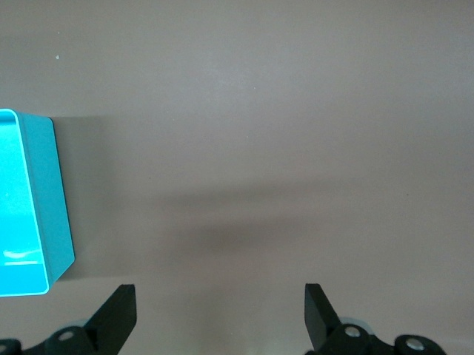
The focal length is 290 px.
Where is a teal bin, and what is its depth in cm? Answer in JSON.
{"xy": [25, 211], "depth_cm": 57.0}
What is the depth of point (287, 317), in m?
0.631
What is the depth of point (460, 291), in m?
0.620
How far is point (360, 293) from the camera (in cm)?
62.0
